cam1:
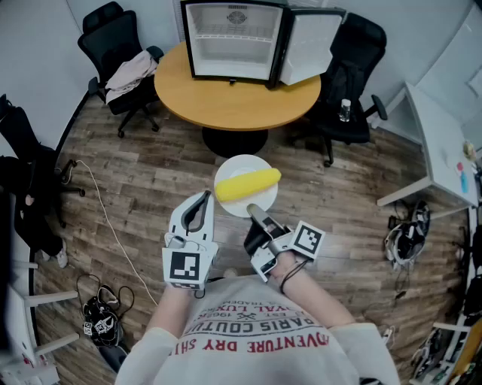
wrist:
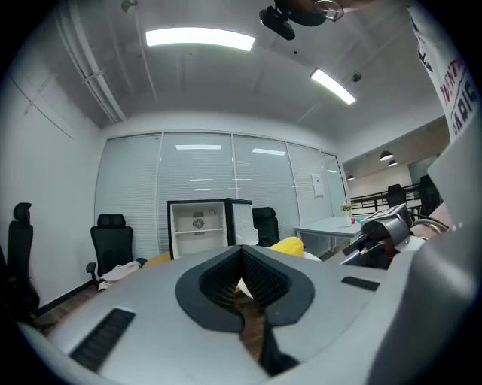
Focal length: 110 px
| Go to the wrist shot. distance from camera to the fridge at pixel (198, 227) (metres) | 0.87 |
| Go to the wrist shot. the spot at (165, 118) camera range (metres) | 1.43 |
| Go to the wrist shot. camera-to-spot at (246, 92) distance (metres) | 2.01 |
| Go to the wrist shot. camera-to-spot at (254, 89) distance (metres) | 2.02 |
